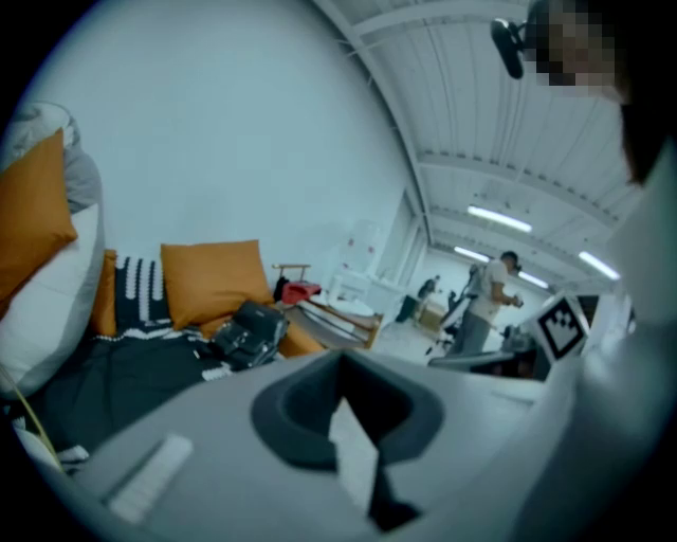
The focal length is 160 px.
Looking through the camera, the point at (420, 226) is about 4176 mm away.
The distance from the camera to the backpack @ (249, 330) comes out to 609 mm.
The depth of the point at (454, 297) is 2818 mm.
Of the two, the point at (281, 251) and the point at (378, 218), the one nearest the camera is the point at (281, 251).
